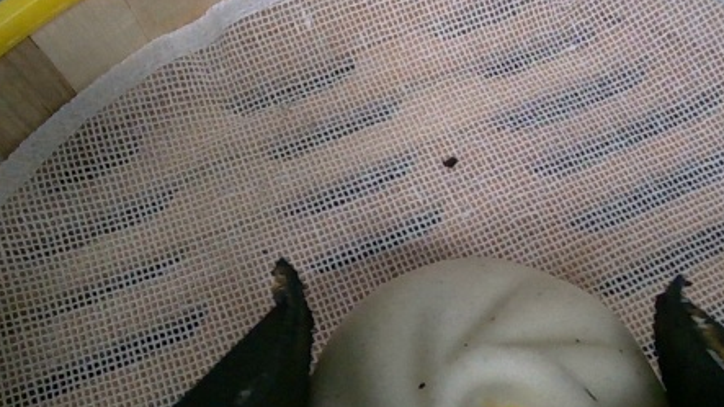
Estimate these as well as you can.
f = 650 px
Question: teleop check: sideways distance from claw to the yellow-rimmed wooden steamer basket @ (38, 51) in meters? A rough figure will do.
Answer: left by 0.07 m

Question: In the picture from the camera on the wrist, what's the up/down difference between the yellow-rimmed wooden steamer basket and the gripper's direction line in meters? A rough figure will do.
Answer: up by 0.03 m

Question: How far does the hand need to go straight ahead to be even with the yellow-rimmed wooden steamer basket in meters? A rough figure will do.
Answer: 0.03 m

